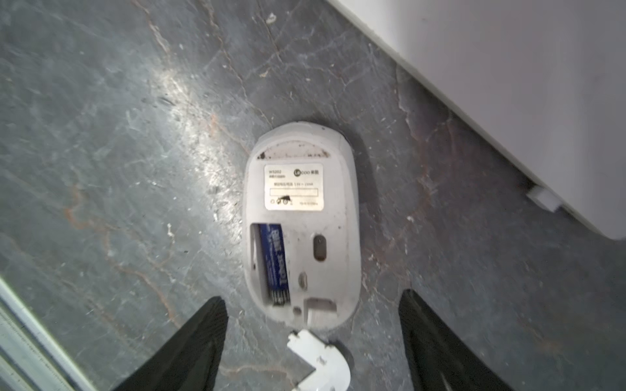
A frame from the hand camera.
[request] If the aim is to nudge the white mouse at (301, 216) so it ends up nearer the laptop at (508, 85), should the gripper contact the white mouse at (301, 216) on its left or right side from the camera's perspective?
[reply] left
[request] Suppose a toss meant for the white mouse at (301, 216) hit the laptop at (508, 85) instead. Did it go wide to the right or left of the target, as seen by the camera?
[reply] right
[request] Starting a slow upward pan at the bottom of the picture, which would a viewer see before the other: the laptop at (508, 85) or the white mouse at (301, 216)?
[reply] the white mouse
[request] To centre the wireless mouse receiver at (543, 198) in view, should the wrist camera pan left or right?
[reply] right
